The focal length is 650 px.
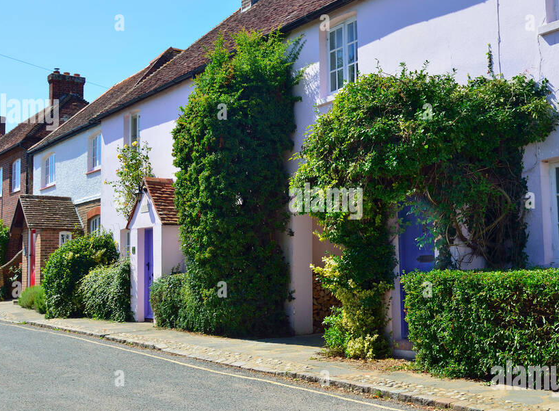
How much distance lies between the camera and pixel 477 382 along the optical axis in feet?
26.2

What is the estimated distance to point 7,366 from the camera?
408 inches

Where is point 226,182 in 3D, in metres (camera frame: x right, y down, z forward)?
(-1.06, -0.45, 13.35)

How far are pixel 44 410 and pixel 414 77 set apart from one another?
6.78m

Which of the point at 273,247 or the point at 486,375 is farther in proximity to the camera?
the point at 273,247

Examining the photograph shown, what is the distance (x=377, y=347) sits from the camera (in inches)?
407

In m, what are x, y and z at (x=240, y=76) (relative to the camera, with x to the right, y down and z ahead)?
(-0.81, -2.72, 13.87)

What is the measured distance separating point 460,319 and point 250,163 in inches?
251

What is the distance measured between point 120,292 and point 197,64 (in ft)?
21.3

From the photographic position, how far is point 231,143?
1343 cm

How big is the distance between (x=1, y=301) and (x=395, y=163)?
2195cm

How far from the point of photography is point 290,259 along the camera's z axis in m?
14.0

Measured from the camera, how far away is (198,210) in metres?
13.9

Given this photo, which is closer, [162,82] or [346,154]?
[346,154]

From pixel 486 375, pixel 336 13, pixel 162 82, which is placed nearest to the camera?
pixel 486 375

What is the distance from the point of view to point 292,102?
1408 centimetres

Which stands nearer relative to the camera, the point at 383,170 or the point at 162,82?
the point at 383,170

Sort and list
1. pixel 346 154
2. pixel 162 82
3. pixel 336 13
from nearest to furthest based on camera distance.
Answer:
pixel 346 154
pixel 336 13
pixel 162 82

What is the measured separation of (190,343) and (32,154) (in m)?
20.9

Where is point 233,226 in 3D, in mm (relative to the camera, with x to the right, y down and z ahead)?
(-931, 440, 13368)

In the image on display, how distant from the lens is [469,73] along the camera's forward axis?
10020 millimetres

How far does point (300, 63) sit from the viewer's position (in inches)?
554

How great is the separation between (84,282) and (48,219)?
5.92 m
